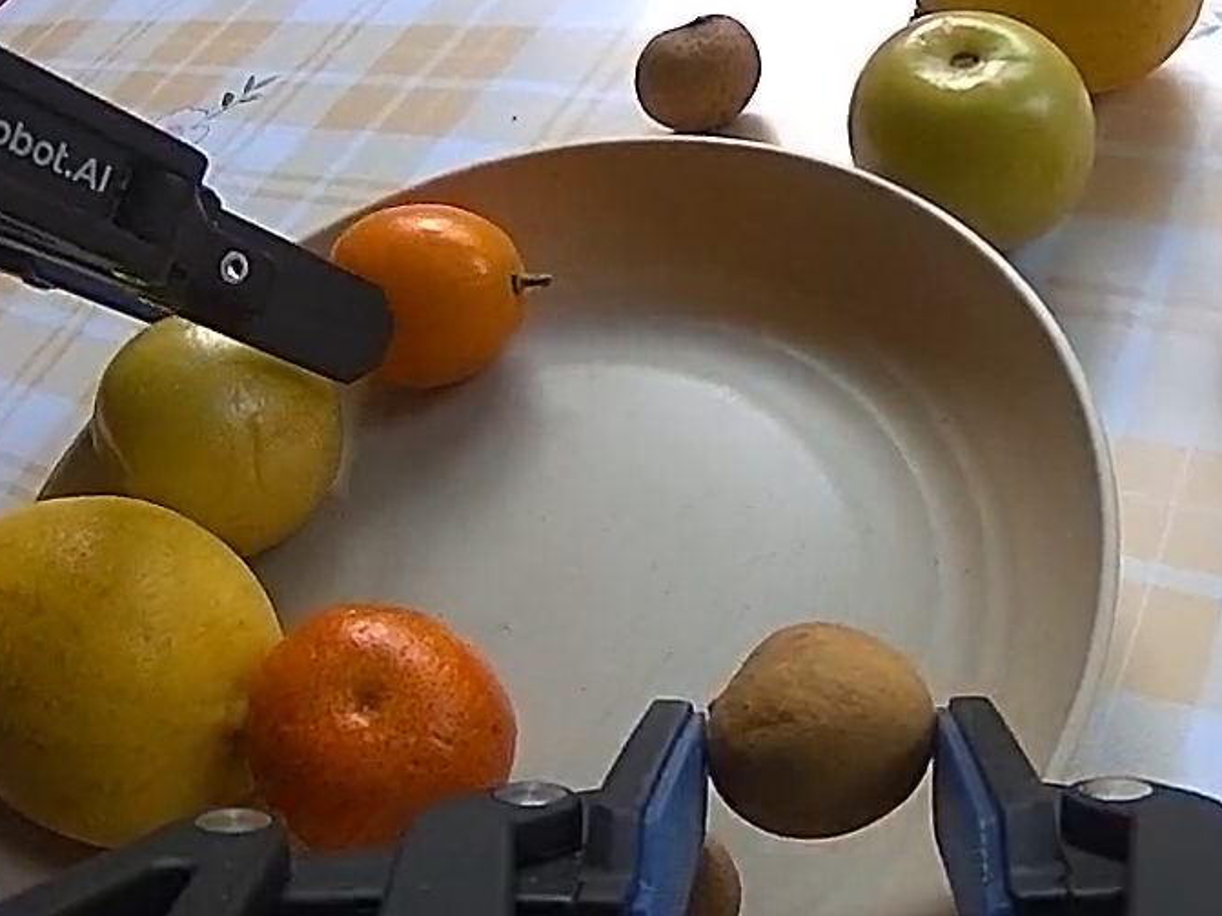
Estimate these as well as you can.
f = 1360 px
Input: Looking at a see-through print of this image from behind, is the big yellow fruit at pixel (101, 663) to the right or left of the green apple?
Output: right
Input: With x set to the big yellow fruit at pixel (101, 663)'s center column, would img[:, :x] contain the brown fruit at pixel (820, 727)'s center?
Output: no
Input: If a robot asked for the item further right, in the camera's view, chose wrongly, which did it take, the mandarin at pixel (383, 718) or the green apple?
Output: the mandarin
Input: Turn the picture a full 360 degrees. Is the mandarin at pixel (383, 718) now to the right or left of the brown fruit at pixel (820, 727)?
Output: left
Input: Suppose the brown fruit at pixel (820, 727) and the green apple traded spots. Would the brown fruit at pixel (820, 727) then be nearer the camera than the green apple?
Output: no
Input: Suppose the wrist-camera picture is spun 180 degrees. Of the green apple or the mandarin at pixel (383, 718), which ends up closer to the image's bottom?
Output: the green apple
